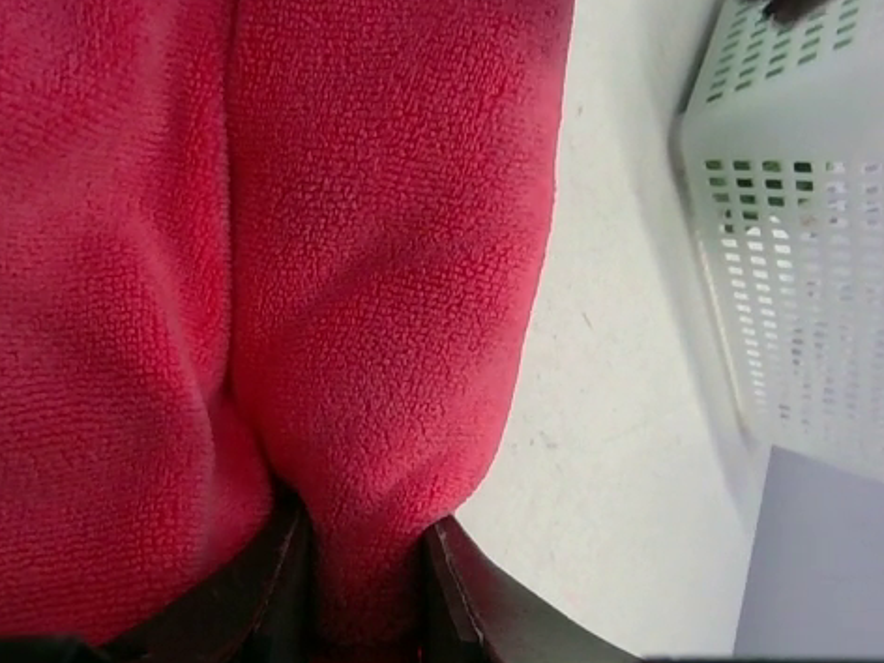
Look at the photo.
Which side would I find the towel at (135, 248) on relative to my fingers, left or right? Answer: Left, judging by the image.
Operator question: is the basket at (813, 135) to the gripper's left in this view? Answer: nope
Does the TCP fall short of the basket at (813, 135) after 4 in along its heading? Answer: yep
